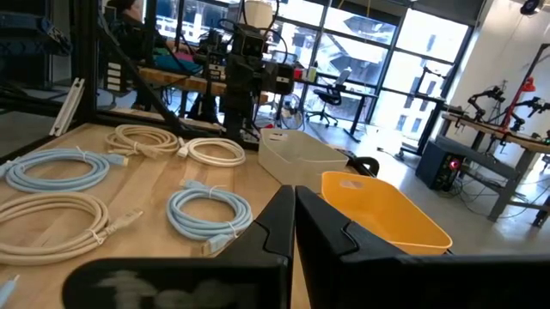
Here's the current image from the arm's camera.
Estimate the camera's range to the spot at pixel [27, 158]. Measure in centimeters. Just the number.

45.3

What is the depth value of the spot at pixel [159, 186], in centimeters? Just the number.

48.9

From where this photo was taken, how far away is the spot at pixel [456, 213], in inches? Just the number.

109.4

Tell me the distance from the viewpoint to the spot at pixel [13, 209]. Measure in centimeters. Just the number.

35.8

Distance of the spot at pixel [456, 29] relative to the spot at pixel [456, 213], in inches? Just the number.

120.5

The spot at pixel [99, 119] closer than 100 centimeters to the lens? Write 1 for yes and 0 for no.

1

